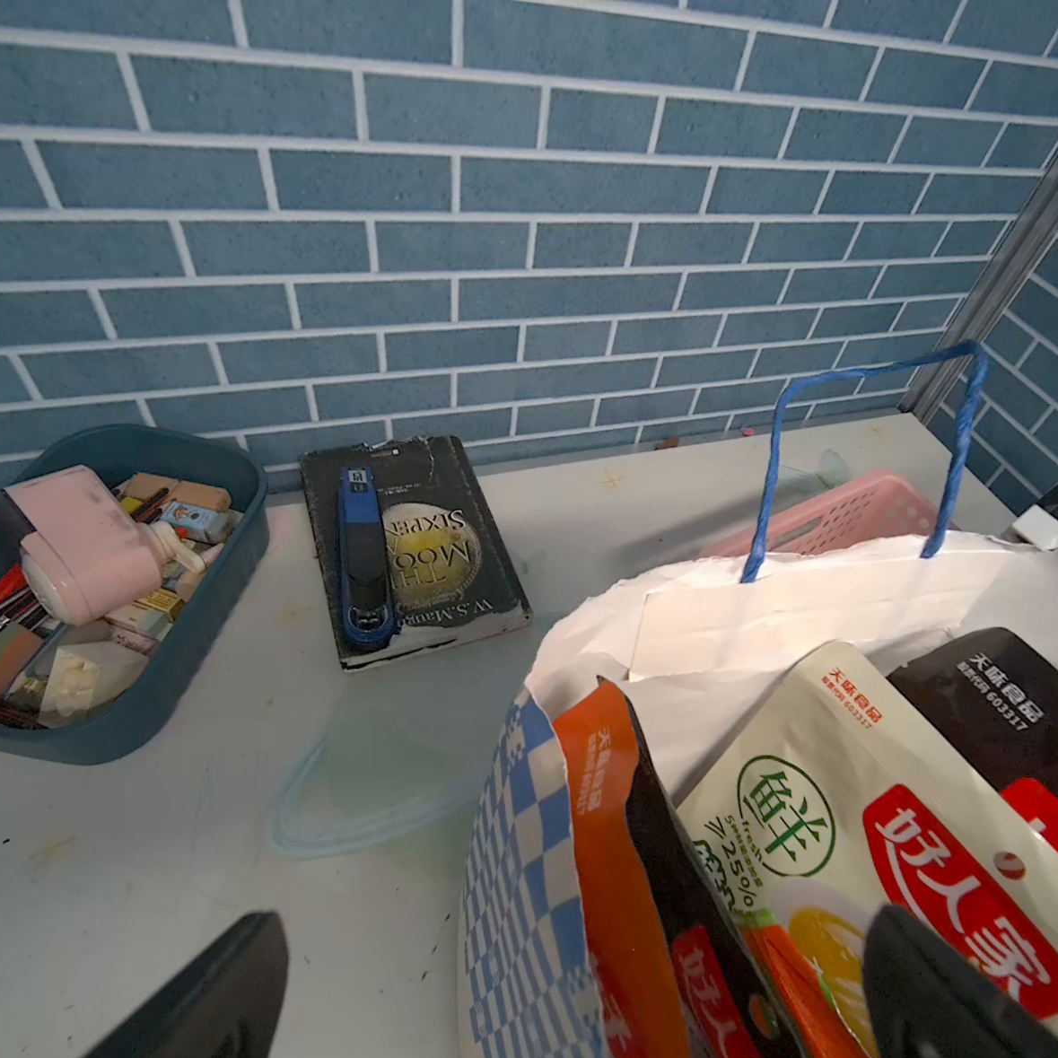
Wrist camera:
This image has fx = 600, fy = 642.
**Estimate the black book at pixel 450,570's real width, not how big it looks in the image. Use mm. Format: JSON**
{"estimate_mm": 145}

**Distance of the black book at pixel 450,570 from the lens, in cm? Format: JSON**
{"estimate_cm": 49.4}

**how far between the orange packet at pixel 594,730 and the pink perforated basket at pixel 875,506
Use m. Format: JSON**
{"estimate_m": 0.506}

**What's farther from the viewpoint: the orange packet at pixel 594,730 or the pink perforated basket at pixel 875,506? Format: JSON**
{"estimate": "pink perforated basket"}

